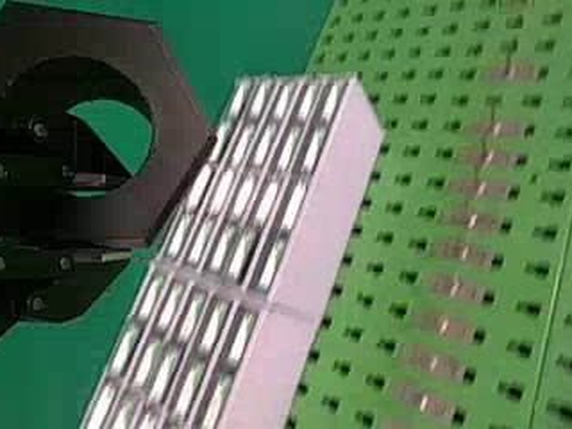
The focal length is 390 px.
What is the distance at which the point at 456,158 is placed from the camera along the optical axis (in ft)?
1.896

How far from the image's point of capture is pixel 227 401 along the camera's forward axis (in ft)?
1.419

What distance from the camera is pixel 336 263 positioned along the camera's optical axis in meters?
0.588

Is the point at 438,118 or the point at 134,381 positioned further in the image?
the point at 438,118

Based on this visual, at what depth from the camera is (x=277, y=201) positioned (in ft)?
1.678

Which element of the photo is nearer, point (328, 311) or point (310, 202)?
point (310, 202)

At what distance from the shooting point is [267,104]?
0.586 m

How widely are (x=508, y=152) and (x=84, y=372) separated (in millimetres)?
668

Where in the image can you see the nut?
(165, 108)

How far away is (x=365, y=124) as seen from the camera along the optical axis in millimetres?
587

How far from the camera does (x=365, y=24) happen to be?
0.779 metres

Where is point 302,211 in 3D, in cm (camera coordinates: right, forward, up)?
(2.2, 49.1, 0.3)

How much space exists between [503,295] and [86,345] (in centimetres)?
55.3

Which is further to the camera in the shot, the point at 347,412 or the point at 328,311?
the point at 328,311

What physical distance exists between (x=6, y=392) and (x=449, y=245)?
1.953 feet

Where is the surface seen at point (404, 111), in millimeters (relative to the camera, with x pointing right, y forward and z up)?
(201, 654, 174)

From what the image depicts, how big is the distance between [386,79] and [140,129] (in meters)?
0.447

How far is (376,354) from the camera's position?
52.3 centimetres
